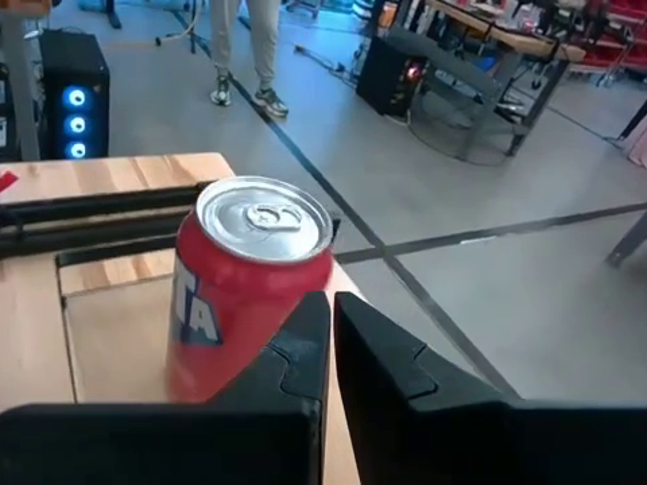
What's the camera's distance to the surface at <543, 266>?
That's 2.35 m.
is the surface at <219, 66> behind the surface at <244, 183> depth-wise
Write 1 for yes and 0 for no.
1
For this image, is the surface at <380, 140> less than 1 m away from the camera? Write 1 for yes and 0 for no.
0
At what distance from the camera does the surface at <608, 177> appear?
3.58 m or so.
Say the depth of the surface at <469, 68>.
It's roughly 3.12 m from the lens.
From the camera's point of view, is the surface at <553, 163> more than 2 m away? Write 1 for yes and 0 for no.
1
